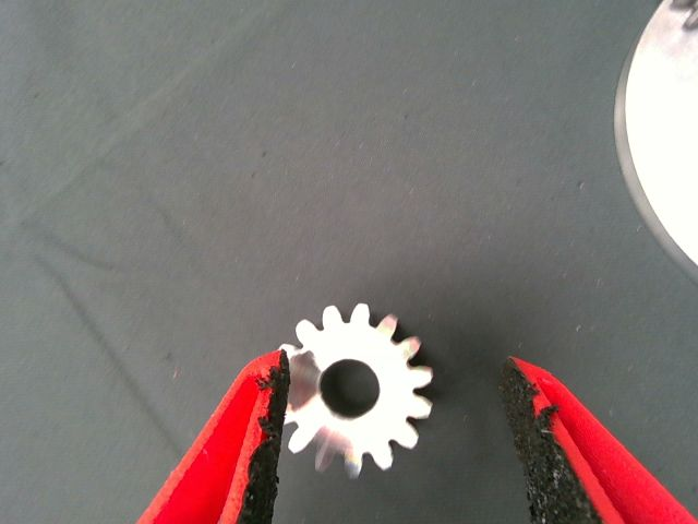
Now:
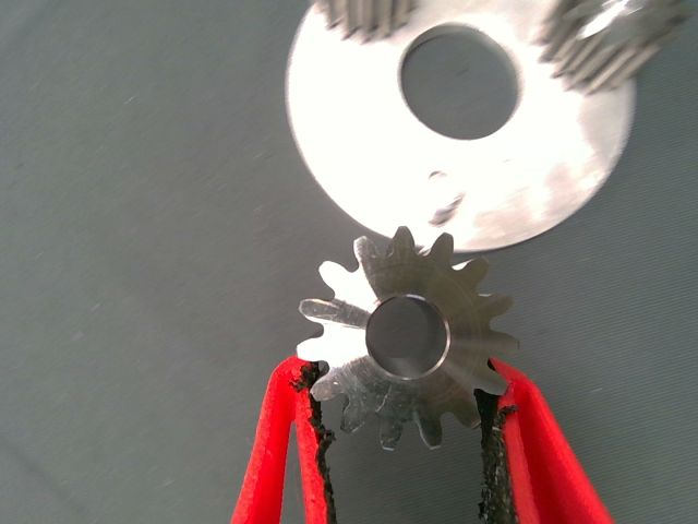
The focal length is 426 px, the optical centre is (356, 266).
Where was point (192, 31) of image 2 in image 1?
[488, 24]
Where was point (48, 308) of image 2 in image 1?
[276, 330]
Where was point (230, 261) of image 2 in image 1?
[513, 310]
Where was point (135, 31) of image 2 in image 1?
[419, 18]
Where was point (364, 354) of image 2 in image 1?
moved
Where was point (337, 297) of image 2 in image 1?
moved
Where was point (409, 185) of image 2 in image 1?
out of view
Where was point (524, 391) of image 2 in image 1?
on the gripper
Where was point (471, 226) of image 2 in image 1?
out of view
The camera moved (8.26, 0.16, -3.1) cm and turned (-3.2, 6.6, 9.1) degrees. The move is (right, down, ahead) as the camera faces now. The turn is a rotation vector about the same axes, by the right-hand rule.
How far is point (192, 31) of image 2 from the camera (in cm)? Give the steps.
Same point in image 1: (488, 24)
Lens distortion: small
With the camera's turn undone = (488, 24) rotated by (3.2, -6.6, -9.1) degrees = (398, -17)
Disparity in x = 398 - 192 = 206 px
Pixels from centre = 398 - 356 = 42 px
Depth = (focal length * move right - pixels from centre * move ahead) / disparity = (426 * 8.26 - 42 * (-3.1)) / 206 = (3518.76 - (-130.2)) / 206 = 3648.96 / 206 = 17.7 cm
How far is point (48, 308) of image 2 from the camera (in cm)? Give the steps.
Same point in image 1: (276, 330)
Lens distortion: small
With the camera's turn undone = (276, 330) rotated by (3.2, -6.6, -9.1) degrees = (234, 323)
Disparity in x = 234 - 48 = 186 px
Pixels from centre = 234 - 356 = -122 px
Depth = (focal length * move right - pixels from centre * move ahead) / disparity = (426 * 8.26 - (-122) * (-3.1)) / 186 = (3518.76 - 378.2) / 186 = 3140.56 / 186 = 16.9 cm
